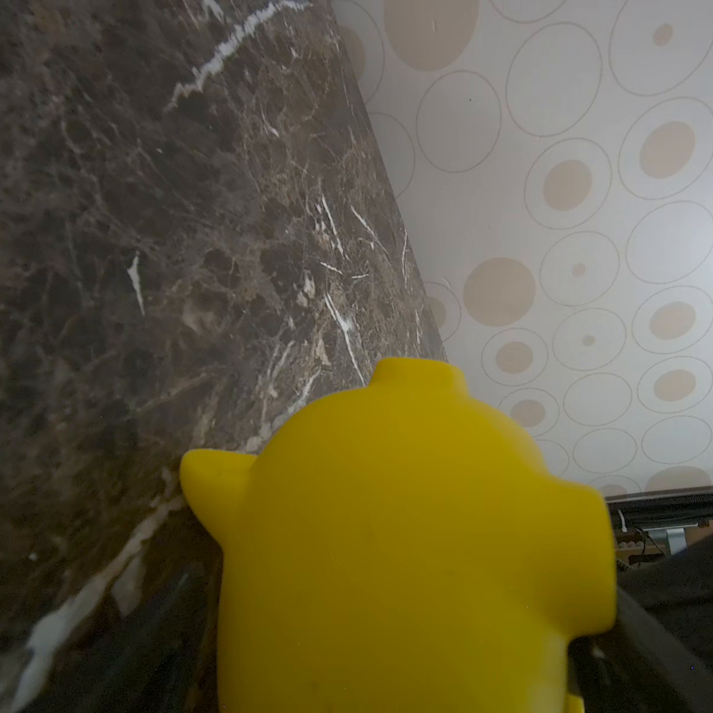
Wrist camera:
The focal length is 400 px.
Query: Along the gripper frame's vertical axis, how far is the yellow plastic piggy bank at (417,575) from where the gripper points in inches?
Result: up by 0.5 inches
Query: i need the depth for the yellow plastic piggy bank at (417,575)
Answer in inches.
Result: 3.2 inches
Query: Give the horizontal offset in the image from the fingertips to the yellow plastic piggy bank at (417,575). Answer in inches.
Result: right by 0.3 inches
